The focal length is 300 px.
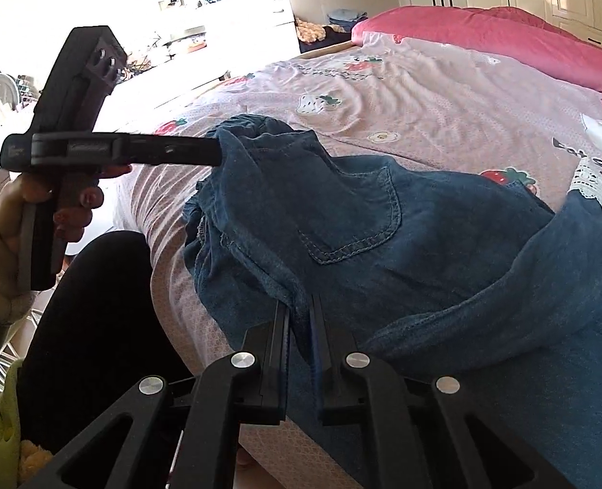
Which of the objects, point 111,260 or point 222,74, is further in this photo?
point 222,74

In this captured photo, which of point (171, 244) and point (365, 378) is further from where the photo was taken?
point (171, 244)

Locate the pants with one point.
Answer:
[395,250]

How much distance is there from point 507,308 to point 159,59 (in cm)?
172.7

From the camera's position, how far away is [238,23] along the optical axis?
127.9 centimetres

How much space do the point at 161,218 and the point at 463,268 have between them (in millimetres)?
287

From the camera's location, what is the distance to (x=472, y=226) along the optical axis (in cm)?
13.6

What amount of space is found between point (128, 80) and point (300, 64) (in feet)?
3.186

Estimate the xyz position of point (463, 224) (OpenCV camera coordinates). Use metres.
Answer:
(0.085, -0.010, 0.137)

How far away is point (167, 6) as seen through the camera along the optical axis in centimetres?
113.6

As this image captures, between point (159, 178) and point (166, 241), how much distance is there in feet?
0.444

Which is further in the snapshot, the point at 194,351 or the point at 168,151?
the point at 194,351

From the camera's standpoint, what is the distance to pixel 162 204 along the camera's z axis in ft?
1.017

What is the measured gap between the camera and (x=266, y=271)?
13.1 centimetres

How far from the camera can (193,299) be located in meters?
0.210

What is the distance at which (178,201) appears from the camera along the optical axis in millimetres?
297

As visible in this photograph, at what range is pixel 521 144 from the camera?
0.250 m

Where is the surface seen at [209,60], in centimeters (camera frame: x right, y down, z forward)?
(-47.7, -95.6, 126.6)
